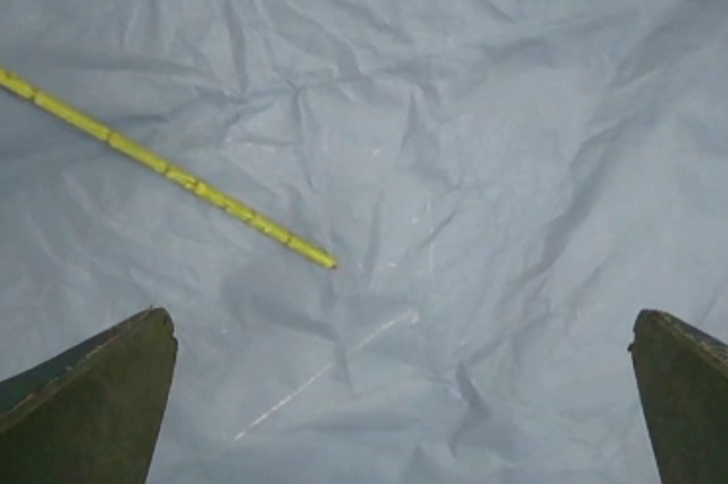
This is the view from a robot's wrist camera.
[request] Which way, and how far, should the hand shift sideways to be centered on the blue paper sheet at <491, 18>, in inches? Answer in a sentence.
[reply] The sideways correction needed to align the end effector with the blue paper sheet at <491, 18> is 1.4 in to the right.
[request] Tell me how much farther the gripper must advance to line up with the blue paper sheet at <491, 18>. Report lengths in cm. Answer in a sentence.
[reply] Along the gripper's pointing direction, the blue paper sheet at <491, 18> lies ahead of the fingertips by 18.9 cm.
